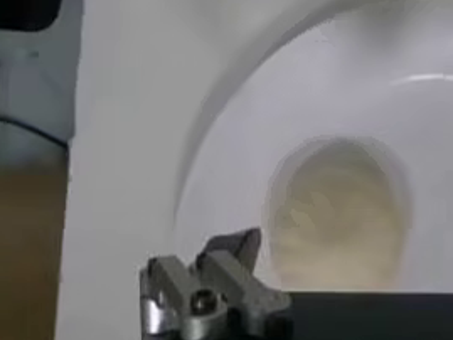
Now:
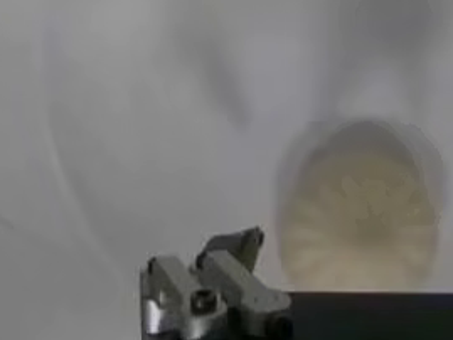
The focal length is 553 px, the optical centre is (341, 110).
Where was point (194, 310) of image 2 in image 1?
on the gripper
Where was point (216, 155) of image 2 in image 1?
hidden
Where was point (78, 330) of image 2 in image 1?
out of view
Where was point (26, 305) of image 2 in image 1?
out of view
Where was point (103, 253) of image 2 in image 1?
out of view
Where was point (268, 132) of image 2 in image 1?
hidden
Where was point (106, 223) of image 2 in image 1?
out of view
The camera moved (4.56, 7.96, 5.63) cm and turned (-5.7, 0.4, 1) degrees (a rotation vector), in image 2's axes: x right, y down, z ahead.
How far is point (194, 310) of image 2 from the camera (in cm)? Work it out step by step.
Match in image 1: it moves with the camera, so can't triangulate
Estimated depth ≈ 14.2 cm
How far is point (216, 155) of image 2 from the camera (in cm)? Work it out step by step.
Match in image 1: hidden, so can't triangulate
Estimated depth ≈ 28.6 cm
